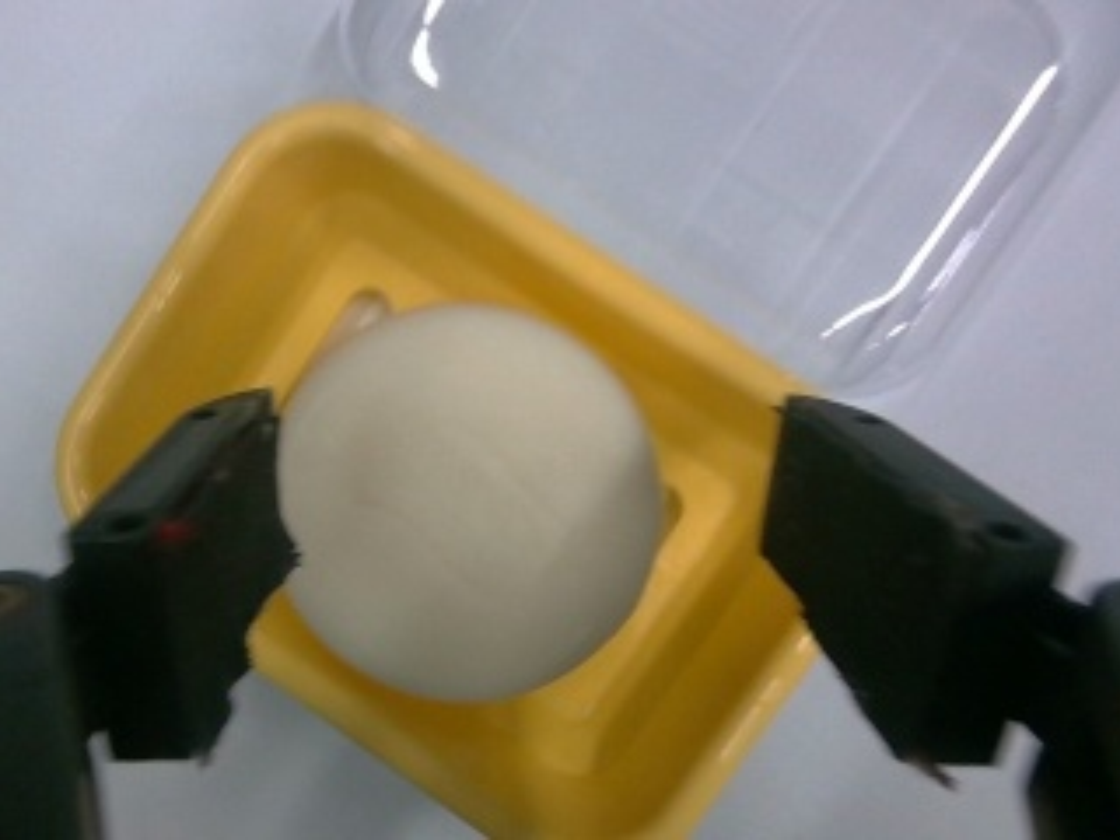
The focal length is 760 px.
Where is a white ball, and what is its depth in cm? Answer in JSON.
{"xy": [474, 484], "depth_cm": 12.1}
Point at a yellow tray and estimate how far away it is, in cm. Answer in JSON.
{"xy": [344, 222], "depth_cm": 16.2}
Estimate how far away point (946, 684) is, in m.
0.071
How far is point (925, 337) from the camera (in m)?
0.159
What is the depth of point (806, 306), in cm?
16.1
